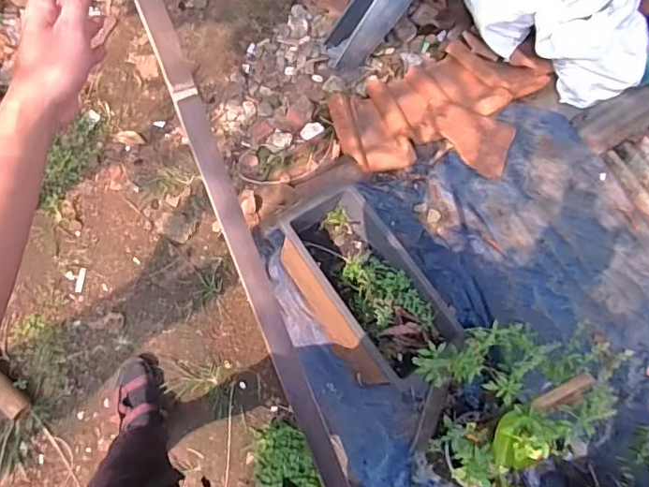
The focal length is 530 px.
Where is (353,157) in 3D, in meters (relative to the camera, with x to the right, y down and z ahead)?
(0.090, -0.271, 1.682)

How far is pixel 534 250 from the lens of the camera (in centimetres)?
166.5

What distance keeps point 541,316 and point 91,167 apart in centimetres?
143.4

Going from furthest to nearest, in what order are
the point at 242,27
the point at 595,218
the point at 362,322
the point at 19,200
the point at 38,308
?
the point at 242,27, the point at 595,218, the point at 38,308, the point at 362,322, the point at 19,200

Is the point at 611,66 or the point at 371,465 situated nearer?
the point at 371,465

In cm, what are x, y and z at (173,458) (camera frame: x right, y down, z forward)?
(-41.2, 58.8, 141.8)

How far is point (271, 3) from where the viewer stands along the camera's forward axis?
1935 millimetres

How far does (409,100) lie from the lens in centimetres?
181.1

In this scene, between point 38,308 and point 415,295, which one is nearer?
point 415,295

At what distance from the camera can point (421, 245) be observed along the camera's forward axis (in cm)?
163.3

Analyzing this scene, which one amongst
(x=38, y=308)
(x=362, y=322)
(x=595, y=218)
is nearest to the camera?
(x=362, y=322)

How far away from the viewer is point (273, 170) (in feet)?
5.58

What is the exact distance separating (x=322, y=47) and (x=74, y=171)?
0.96 metres

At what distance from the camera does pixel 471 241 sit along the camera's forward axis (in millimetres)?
1644

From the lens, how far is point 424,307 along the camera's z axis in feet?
4.35

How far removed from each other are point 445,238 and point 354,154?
0.38 m

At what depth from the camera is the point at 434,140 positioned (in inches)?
68.52

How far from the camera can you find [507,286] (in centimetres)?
160.7

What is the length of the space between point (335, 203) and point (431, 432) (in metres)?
0.65

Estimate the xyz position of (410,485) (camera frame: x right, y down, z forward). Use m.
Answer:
(0.223, 0.633, 1.405)

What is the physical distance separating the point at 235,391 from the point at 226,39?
3.970ft

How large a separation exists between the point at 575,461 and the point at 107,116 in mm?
1722

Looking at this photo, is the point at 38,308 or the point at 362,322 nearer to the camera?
the point at 362,322
